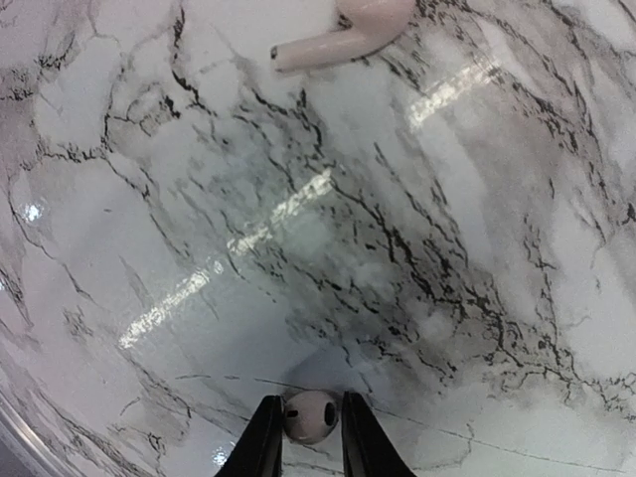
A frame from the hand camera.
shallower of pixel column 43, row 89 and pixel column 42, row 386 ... Pixel column 43, row 89.
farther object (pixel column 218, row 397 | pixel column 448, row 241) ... Pixel column 218, row 397.
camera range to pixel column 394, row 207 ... 7.6 cm.
